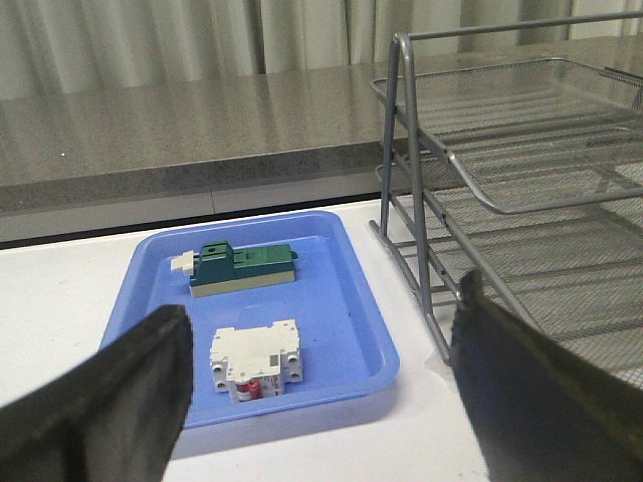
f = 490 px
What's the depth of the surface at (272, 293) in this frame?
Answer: 55.8 cm
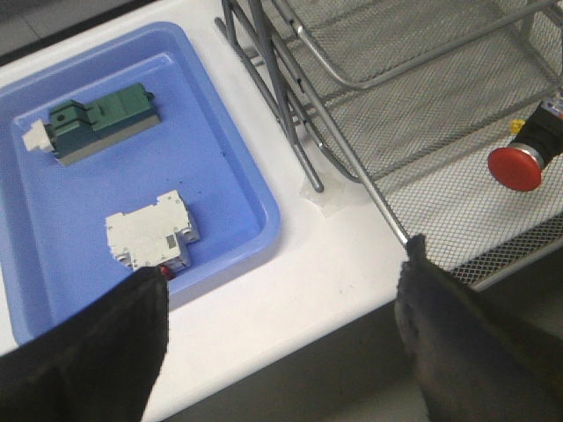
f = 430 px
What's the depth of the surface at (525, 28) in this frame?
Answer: 47.5 cm
